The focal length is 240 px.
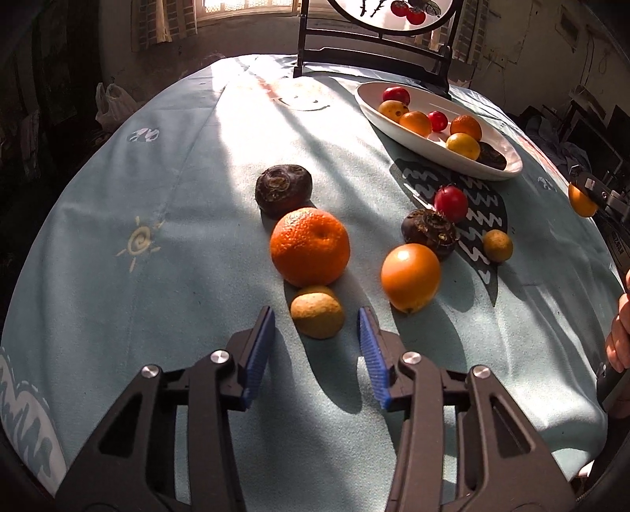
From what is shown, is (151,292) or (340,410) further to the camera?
(151,292)

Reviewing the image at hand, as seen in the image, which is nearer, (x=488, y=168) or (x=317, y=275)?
(x=317, y=275)

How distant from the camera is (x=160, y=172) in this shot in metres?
0.188

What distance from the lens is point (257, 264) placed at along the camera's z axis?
145 mm

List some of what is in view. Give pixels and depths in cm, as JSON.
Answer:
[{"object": "dark brown fruit", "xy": [284, 189], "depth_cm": 16.1}, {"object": "small tan fruit", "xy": [317, 312], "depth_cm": 10.9}, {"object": "smooth orange fruit", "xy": [410, 276], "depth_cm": 11.8}, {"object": "red fruit", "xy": [451, 204], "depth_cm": 17.1}, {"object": "light blue cloth", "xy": [189, 244], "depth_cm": 14.9}]

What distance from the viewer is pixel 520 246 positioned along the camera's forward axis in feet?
0.584

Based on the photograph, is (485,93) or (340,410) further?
(485,93)

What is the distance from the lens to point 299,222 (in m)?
0.123

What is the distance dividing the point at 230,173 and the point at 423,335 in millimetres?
190

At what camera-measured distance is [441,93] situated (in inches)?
16.75

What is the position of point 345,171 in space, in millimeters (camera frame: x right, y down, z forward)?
(27, -70, 209)

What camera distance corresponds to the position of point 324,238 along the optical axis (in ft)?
0.405

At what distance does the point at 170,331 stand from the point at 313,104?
31.9 centimetres

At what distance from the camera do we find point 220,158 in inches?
7.96

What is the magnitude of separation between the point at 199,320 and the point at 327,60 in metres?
0.556

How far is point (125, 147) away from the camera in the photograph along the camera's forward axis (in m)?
0.205

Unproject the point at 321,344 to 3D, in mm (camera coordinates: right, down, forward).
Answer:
(3, 49, 120)

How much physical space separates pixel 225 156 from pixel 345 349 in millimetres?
193
